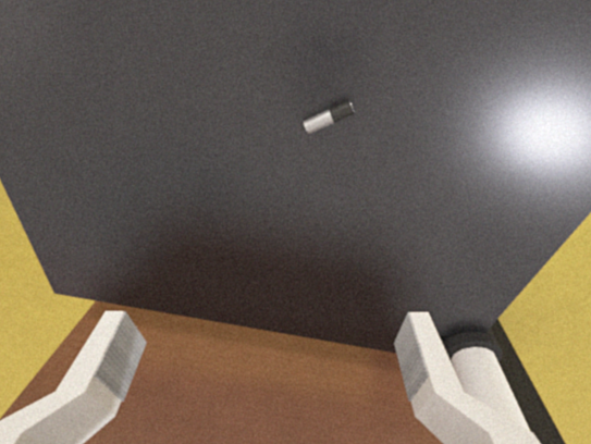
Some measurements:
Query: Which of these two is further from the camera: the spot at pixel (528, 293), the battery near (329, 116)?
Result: spot at pixel (528, 293)
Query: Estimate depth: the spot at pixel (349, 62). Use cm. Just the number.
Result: 28.0
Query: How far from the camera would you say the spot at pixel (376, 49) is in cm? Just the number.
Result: 27.1
